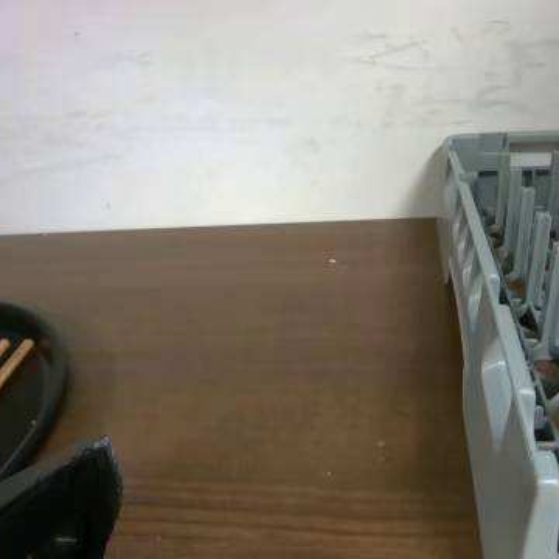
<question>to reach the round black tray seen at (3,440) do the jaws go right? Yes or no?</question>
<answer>no</answer>
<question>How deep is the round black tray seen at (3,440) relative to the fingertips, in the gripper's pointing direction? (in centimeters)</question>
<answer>18.3 cm</answer>
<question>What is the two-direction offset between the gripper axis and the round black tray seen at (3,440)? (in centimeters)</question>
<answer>left 23.5 cm and down 16.4 cm</answer>
